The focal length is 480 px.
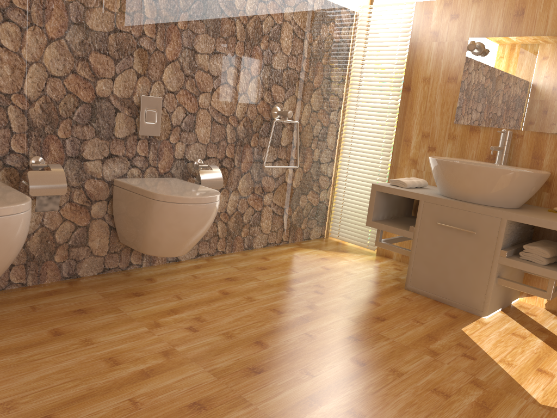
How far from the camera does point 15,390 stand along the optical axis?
1478 millimetres

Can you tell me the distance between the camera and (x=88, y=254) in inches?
94.8

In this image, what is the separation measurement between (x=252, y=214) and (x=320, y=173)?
0.70 metres

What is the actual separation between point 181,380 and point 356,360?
69 cm

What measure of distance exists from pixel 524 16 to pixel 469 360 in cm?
197

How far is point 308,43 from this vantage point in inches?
126

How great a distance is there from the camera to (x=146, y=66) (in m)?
2.41

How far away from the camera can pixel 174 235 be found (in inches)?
87.9

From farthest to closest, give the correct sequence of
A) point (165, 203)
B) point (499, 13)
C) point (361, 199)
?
point (361, 199) > point (499, 13) > point (165, 203)

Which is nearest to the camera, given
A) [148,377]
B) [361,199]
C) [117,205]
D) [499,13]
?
[148,377]

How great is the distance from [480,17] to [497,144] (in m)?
0.78

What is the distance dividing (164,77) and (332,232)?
1.86m

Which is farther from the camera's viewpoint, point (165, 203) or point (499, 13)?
point (499, 13)

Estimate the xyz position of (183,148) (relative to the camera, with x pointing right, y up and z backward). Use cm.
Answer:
(-53, 33, -268)

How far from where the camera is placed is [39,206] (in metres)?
2.06

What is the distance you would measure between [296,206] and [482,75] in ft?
4.81

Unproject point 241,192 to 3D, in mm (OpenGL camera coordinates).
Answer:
(-233, 102, -3063)

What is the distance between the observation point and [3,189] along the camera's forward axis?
1.87 metres

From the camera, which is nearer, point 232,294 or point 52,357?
point 52,357

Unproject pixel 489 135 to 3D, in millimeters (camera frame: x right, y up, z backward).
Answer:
(1282, 444, -2926)

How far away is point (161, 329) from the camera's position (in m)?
1.98

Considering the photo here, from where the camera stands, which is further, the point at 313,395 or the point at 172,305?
the point at 172,305

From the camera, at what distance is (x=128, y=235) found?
94.2 inches
